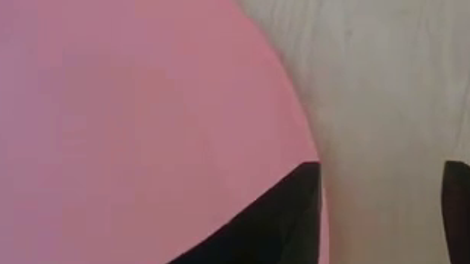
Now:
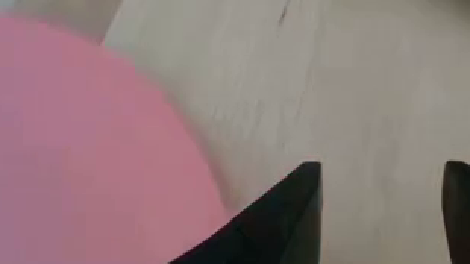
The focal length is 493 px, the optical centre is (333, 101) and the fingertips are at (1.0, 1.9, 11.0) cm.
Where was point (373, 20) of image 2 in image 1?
out of view
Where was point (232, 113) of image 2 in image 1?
[292, 3]
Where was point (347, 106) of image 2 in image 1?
out of view
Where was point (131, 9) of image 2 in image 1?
out of view
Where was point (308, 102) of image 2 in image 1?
out of view
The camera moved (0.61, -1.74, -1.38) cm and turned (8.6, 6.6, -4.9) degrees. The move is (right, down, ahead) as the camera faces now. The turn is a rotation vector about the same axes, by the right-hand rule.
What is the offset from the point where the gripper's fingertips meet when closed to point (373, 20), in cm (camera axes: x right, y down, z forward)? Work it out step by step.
In image 1: out of view, so can't triangulate
Depth ≈ 23.3 cm
Right of the camera = (x - centre x) × depth / focal length = (373 - 333) × 23.3 / 493 = 1.9 cm
Down from the camera = (y - centre y) × depth / focal length = (20 - 101) × 23.3 / 493 = -3.8 cm
Offset = (right, down, depth) - fingertips = (1.9, -3.8, 23.3) - (1.0, 1.9, 11.0) = (0.9, -5.7, 12.3) cm
Would closing now pinch that exact spot? no
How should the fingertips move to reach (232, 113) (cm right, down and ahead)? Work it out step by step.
In image 1: (292, 3)
Lens distortion: small
With the camera's turn undone = (292, 3) rotated by (-8.6, -6.6, 4.9) degrees = (241, 72)
Parallax in y = 72 - 113 = -41 px
Pixels from centre = 72 - 101 = -29 px
Depth = (focal length × move down - pixels from centre × move ahead) / parallax = (493 × (-1.74) - (-29) × (-1.38)) / (-41) = (-857.82 - 40.02) / (-41) = -897.84 / (-41) = 21.9 cm
Right of the camera = (x - centre x) × depth / focal length = (232 - 333) × 21.9 / 493 = -4.5 cm
Down from the camera = (y - centre y) × depth / focal length = (113 - 101) × 21.9 / 493 = 0.5 cm
Offset = (right, down, depth) - fingertips = (-4.5, 0.5, 21.9) - (1.0, 1.9, 11.0) = (-5.5, -1.4, 10.9) cm
Would closing now pinch that exact spot? no
